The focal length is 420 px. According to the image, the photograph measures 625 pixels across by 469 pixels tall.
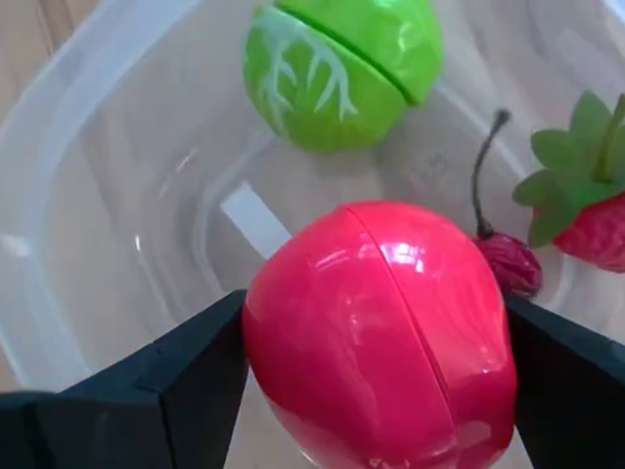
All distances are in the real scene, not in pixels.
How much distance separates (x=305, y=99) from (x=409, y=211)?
0.113ft

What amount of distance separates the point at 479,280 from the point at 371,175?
67mm

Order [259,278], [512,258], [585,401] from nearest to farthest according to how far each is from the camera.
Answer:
[585,401], [259,278], [512,258]

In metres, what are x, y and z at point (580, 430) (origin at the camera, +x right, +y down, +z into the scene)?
(0.044, 0.032, 0.066)

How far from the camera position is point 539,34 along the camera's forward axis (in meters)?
0.127

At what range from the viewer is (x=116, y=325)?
0.151 metres

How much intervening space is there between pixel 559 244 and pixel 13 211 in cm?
18.1

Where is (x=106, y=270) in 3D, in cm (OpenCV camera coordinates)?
(-7.2, 1.3, 15.2)

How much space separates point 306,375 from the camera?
7.4 centimetres

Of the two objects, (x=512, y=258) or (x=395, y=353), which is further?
(x=512, y=258)

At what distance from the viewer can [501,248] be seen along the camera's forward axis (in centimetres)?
11.8

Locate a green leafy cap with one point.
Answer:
(591, 154)

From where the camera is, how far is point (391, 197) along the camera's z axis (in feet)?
0.444

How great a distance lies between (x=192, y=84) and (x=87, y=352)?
0.101 metres

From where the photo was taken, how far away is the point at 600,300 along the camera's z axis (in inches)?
4.95

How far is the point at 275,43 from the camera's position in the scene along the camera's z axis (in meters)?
0.094

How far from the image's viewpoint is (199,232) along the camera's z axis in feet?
0.479

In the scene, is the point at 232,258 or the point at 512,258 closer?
the point at 512,258

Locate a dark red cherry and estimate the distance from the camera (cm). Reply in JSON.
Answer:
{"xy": [509, 262], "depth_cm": 11.6}

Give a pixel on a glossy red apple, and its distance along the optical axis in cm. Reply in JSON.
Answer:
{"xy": [379, 332], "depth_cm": 7.0}
